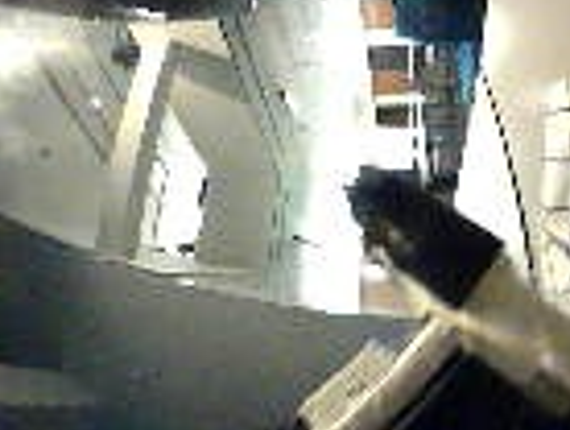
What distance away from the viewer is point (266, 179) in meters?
4.703

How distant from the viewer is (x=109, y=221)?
132.14 inches

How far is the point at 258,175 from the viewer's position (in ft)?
15.610

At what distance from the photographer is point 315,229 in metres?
5.646

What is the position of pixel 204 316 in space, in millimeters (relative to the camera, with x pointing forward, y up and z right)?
(2626, -853, -665)

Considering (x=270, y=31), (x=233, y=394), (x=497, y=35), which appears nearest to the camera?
(x=497, y=35)

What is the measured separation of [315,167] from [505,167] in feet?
17.690

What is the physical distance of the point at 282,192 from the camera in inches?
198.19

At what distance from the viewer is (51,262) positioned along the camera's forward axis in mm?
3321

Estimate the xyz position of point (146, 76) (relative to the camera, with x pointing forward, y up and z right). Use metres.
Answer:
(3.579, 1.657, -1.811)

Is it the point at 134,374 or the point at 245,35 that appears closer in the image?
the point at 134,374

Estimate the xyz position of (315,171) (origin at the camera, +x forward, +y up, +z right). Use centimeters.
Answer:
(583.3, 79.2, 57.0)

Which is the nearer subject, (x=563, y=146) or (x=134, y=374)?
(x=563, y=146)

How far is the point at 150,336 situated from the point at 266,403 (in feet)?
3.827

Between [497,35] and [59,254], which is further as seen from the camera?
[59,254]

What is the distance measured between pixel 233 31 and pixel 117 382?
13.179 feet

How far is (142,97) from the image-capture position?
353.3 cm

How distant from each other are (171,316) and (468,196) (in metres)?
2.576

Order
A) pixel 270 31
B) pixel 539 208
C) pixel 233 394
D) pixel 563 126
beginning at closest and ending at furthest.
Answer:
pixel 563 126 < pixel 539 208 < pixel 233 394 < pixel 270 31

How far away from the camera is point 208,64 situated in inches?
143.75

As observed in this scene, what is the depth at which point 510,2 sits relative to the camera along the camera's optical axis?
1.183ft

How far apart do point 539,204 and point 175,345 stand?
2.852 metres

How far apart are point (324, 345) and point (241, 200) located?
2984 millimetres
